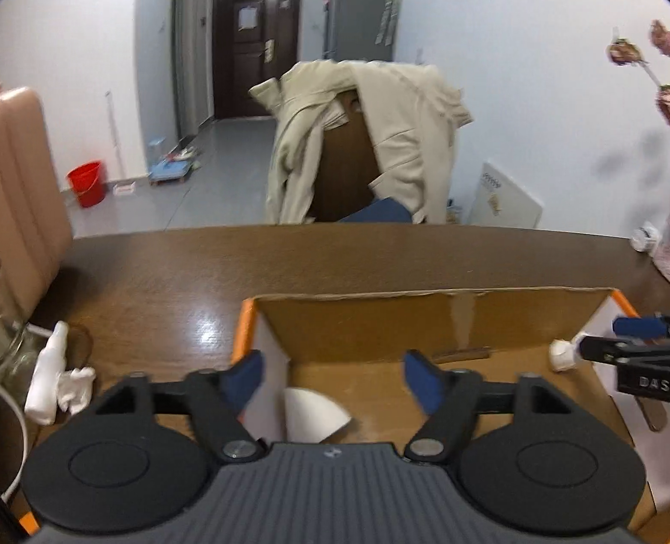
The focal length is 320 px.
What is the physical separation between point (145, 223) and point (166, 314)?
1.857 m

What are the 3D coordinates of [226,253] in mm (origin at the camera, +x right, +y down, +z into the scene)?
(-118, -21, 335)

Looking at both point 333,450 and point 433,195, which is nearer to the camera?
point 333,450

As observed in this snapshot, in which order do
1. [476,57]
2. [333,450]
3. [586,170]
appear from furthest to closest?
[476,57]
[586,170]
[333,450]

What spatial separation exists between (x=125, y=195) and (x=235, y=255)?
2.373 meters

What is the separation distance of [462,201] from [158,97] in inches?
97.78

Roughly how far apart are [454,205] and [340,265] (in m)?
1.389

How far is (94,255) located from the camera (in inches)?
12.53

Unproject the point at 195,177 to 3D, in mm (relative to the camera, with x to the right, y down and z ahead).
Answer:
(-1093, -743, 2273)

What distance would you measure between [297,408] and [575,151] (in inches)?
40.31

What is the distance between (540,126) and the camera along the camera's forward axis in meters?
0.847

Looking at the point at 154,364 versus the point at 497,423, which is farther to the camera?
the point at 154,364

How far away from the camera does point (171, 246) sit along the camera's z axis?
13.35 inches

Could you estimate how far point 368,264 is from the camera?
0.335 meters

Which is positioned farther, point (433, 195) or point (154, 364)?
point (433, 195)

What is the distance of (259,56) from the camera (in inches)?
131.81

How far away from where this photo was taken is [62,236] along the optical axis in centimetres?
25.9

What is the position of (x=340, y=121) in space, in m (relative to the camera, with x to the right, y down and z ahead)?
(0.014, -0.394, 0.773)

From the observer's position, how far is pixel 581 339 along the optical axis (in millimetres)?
195

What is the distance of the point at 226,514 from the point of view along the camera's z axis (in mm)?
38

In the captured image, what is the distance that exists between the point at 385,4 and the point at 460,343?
8.993 ft

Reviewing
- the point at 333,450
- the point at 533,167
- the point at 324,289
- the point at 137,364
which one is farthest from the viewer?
the point at 533,167

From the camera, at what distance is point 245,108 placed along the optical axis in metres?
3.755
